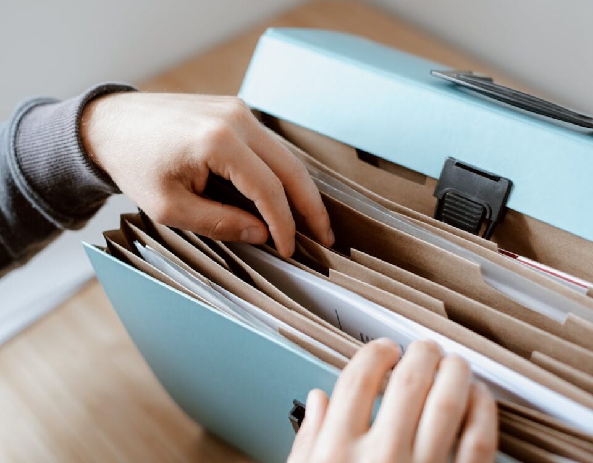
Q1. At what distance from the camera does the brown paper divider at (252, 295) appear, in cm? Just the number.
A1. 54.0

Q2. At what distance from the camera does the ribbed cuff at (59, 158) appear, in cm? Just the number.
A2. 67.8

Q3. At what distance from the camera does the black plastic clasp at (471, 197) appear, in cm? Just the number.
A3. 60.4

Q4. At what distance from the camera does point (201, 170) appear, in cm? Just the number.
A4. 58.6

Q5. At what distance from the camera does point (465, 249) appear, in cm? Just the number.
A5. 54.7

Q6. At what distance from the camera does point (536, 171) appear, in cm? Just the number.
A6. 58.5

